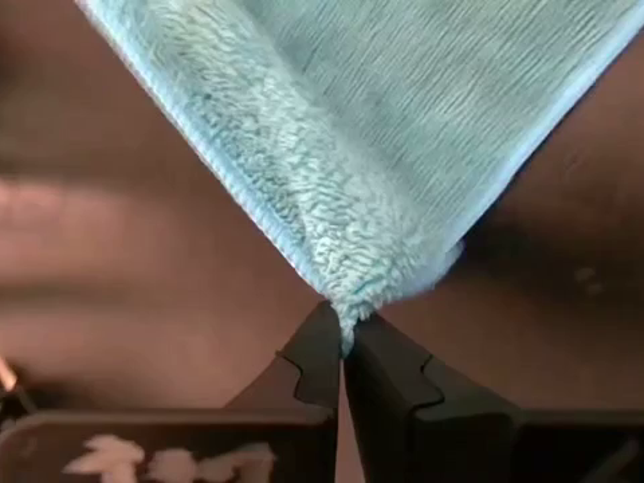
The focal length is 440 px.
Order point column 566, row 204 and point column 373, row 333 by distance to the camera: which is closest?
Of the two, point column 566, row 204 and point column 373, row 333, the one nearest the camera is point column 373, row 333.
Order point column 479, row 35 and point column 379, row 353 by distance to the camera: which is closest?
Of the two, point column 479, row 35 and point column 379, row 353, the one nearest the camera is point column 379, row 353.
Order point column 188, row 314 and point column 393, row 148 by distance to the camera: which is closest?
Of the two, point column 188, row 314 and point column 393, row 148, the one nearest the camera is point column 393, row 148.
Could you check if point column 400, row 122 is closer to the camera than 4 in? Answer yes or no.
no
Between point column 373, row 333 and point column 379, row 353, what's the distance, in inches?
Taking depth into account, point column 373, row 333 and point column 379, row 353 are 0.4 in apart.
Say how far point column 479, row 35 is from point column 566, row 204. [inches]
Point column 479, row 35 and point column 566, row 204 sit about 2.3 in from each other.
